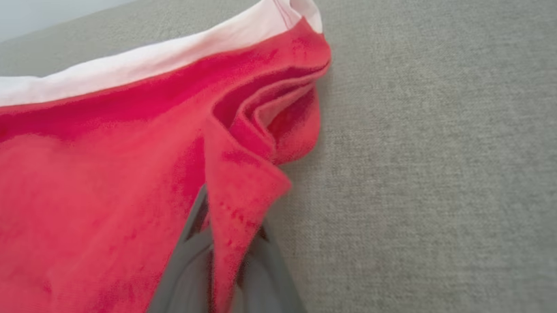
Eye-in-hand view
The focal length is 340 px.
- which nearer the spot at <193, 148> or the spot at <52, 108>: The spot at <193, 148>
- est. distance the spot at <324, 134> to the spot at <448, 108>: 4.8 cm
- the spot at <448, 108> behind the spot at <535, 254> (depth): 3.0 cm
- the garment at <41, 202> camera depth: 13.1 cm
